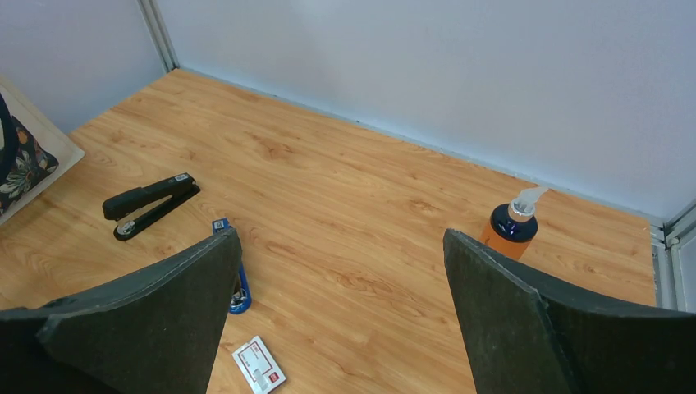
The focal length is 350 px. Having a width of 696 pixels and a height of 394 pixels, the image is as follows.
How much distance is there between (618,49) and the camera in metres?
0.489

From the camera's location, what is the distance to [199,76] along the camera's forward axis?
0.908 meters

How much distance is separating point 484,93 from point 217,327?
0.620 m

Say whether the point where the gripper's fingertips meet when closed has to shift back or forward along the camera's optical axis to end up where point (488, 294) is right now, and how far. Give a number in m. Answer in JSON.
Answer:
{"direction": "back", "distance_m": 0.045}

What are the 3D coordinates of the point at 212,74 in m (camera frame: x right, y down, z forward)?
(-0.349, -0.319, 0.926)

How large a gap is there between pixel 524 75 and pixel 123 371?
64.5 centimetres

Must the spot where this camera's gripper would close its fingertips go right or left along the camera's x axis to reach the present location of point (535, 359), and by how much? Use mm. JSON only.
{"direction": "right", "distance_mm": 49}

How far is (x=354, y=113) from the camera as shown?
0.786 meters

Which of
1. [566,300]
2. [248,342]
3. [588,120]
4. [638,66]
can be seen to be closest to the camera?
[566,300]

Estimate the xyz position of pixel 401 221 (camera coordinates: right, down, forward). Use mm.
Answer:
(97, 44, 598)

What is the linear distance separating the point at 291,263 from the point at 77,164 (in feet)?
1.634

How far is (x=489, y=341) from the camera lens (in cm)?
10.4

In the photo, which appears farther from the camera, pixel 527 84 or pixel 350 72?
pixel 350 72

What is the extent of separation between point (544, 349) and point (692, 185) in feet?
2.341

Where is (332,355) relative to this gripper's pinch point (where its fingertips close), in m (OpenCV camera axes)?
(-0.009, 0.189, 0.303)

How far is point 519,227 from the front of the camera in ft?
1.370

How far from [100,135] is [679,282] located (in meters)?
1.086

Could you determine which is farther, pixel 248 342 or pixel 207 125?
pixel 207 125

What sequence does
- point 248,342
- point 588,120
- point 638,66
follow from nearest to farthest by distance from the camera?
point 248,342 < point 638,66 < point 588,120

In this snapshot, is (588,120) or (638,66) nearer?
(638,66)

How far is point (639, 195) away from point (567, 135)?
171mm

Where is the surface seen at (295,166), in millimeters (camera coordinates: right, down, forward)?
(-96, -56, 686)

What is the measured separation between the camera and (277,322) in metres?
0.482

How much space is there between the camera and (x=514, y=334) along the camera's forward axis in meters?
0.088

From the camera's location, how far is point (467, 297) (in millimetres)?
122

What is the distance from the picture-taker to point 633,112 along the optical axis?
53.3 centimetres

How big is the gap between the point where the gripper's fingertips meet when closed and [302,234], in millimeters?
438
